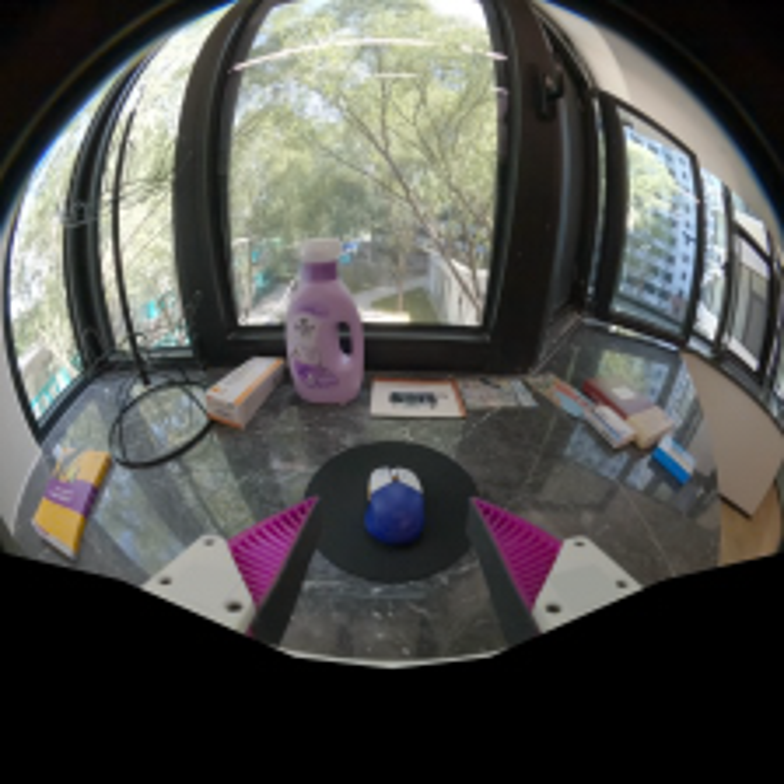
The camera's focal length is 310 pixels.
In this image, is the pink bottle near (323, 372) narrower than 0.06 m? no
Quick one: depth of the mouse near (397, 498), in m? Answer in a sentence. Looking through the camera, the mouse near (397, 498) is about 0.306 m away.
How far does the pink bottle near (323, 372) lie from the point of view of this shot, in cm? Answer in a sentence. The depth of the pink bottle near (323, 372) is 48.7 cm.
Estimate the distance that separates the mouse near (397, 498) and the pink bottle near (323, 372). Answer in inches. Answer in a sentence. A string stretched from the mouse near (397, 498) to the pink bottle near (323, 372) would measure 10.1 in.
